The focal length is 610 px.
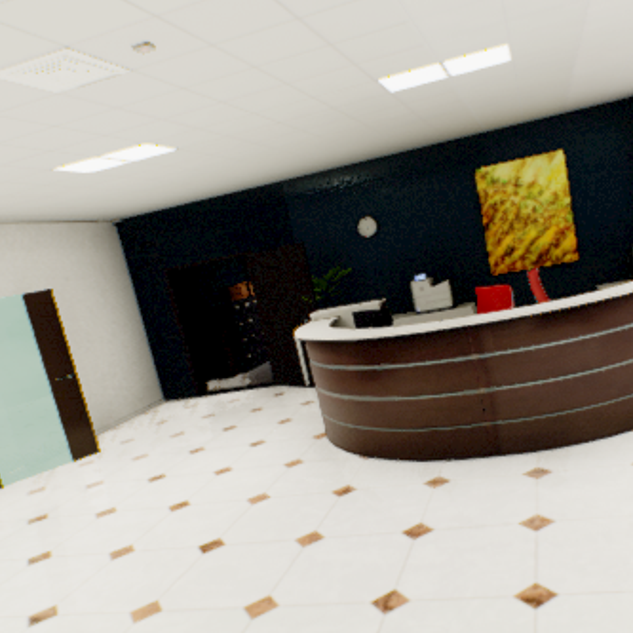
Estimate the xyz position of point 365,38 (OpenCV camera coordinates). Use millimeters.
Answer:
(321, -1629, 3724)

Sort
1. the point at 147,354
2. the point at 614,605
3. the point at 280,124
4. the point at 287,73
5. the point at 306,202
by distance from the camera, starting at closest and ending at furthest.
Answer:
the point at 614,605 → the point at 287,73 → the point at 280,124 → the point at 306,202 → the point at 147,354

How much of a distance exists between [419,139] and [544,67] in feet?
8.69

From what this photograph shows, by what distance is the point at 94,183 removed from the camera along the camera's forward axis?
6.78 m

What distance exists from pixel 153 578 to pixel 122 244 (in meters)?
7.15

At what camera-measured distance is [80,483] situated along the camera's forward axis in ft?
22.0

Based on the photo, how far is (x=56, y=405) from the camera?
7.70m

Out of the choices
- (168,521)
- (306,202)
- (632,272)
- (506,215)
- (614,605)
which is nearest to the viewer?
(614,605)

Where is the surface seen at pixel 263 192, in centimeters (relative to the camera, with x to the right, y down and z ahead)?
(-71, -178, 932)

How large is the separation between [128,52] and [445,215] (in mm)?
5751

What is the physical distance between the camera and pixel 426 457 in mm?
4908

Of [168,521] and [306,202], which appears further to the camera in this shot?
[306,202]

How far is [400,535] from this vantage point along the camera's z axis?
3755 mm

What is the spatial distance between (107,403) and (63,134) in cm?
543

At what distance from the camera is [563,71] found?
5.37 metres

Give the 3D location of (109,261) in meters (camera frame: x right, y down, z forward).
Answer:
(-3.10, -0.80, 9.96)

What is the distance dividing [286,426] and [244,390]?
2.96 metres

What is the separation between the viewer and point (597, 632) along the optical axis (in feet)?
7.91

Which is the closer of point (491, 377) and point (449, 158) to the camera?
point (491, 377)

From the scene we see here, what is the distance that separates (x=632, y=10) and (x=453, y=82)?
4.88 ft

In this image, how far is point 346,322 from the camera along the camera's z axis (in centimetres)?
705

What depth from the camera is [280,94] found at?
4.60m

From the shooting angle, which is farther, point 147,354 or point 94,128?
point 147,354
